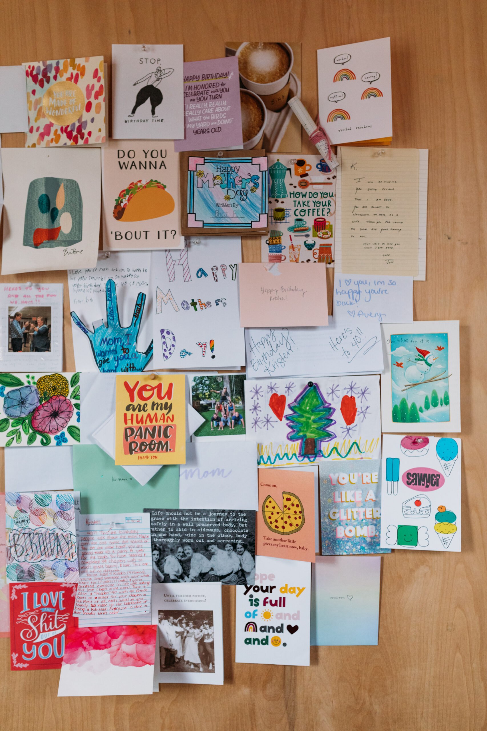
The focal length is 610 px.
I'm checking: the taco illustration card at [141, 195] further than 77 centimeters from the camera? (yes/no) Answer: yes
Depth reading at the spot at pixel [320, 483]? [cm] Answer: 99
how far away is the mint green envelope at [120, 484] from the handwritten note card at [314, 350]
[cm] Answer: 38
